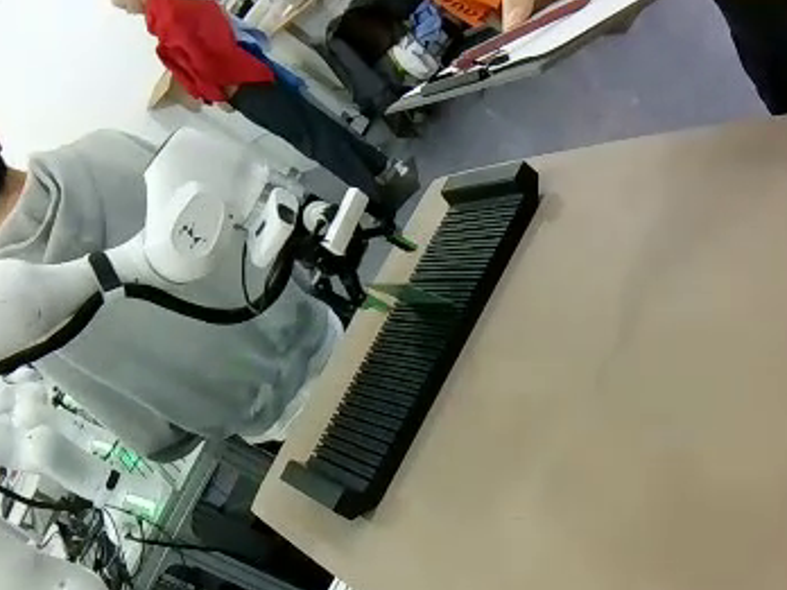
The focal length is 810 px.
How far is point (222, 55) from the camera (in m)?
3.243
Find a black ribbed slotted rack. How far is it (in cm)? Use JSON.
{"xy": [349, 471], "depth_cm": 96.3}
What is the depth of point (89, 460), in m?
1.929
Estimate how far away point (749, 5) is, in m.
0.699
